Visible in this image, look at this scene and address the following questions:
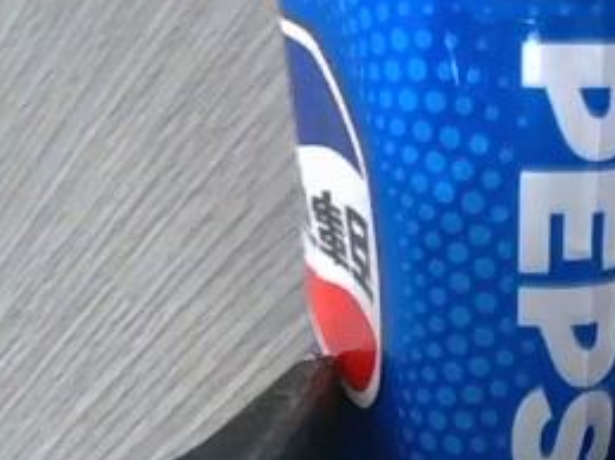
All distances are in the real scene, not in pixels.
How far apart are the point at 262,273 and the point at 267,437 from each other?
0.08 metres

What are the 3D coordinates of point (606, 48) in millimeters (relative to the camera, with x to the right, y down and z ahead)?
(29, -18, 97)

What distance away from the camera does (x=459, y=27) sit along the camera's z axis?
0.325 feet

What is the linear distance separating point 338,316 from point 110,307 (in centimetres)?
10.3

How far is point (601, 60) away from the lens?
0.10m

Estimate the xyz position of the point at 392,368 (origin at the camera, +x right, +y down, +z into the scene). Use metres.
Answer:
(0.010, 0.016, 0.117)

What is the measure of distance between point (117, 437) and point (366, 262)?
0.13m

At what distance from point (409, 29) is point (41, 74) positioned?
0.13 m

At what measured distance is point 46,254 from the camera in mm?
230

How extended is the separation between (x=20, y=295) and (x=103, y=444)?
37 mm

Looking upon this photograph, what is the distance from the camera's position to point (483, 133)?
10.1 cm

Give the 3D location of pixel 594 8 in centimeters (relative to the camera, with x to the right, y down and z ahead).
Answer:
(2.7, -2.1, 9.6)

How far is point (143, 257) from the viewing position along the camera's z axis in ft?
0.70

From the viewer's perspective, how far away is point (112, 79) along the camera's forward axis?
208mm

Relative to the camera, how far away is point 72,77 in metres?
0.21

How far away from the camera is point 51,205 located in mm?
226

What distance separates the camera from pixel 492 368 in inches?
4.26
